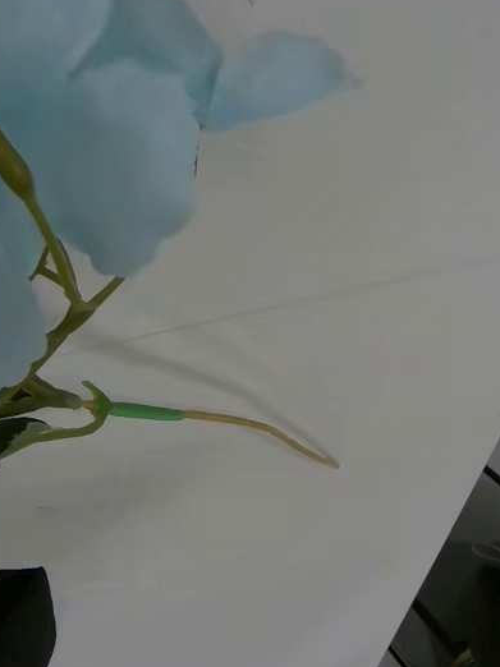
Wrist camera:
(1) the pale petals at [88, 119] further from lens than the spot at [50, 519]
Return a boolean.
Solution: False
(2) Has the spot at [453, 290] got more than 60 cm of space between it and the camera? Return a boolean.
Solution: False
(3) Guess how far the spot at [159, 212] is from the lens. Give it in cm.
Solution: About 13.6 cm.
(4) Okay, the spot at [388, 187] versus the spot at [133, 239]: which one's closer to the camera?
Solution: The spot at [133, 239].
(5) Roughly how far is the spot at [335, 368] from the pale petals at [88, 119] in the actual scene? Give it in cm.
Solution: About 14.9 cm.
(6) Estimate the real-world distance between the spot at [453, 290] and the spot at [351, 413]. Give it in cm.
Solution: About 8.0 cm.
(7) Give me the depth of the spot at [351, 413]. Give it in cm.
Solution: About 25.4 cm.
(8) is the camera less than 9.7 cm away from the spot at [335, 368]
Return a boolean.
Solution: False
